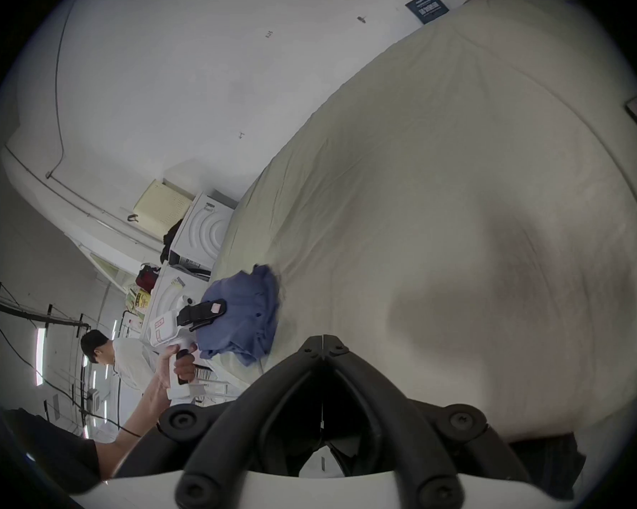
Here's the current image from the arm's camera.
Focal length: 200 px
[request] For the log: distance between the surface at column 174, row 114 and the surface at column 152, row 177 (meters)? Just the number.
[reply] 0.85
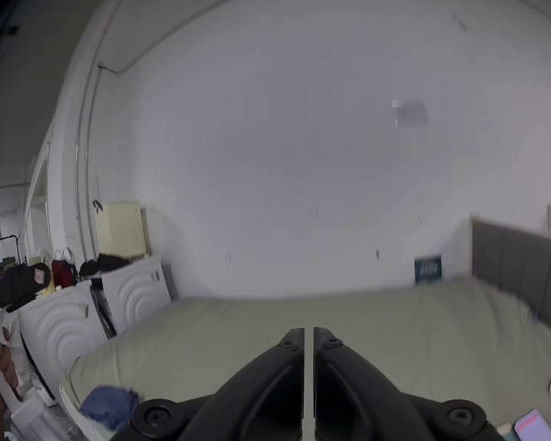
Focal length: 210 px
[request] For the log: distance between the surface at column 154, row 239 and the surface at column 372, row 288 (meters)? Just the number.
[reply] 1.81
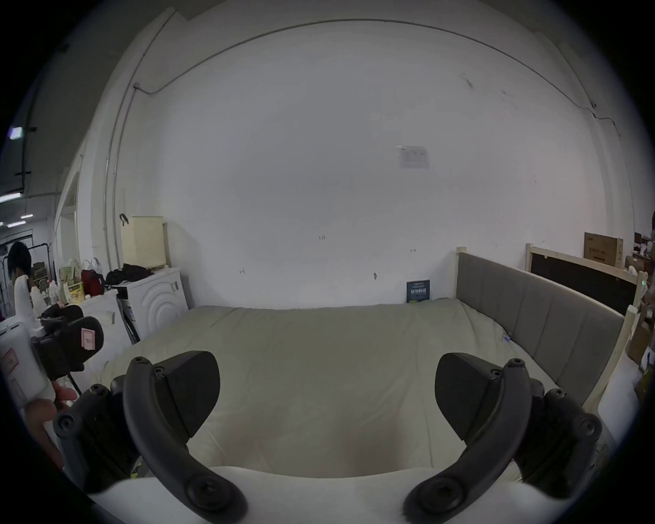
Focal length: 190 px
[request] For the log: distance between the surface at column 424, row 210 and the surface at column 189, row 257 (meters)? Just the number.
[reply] 1.93
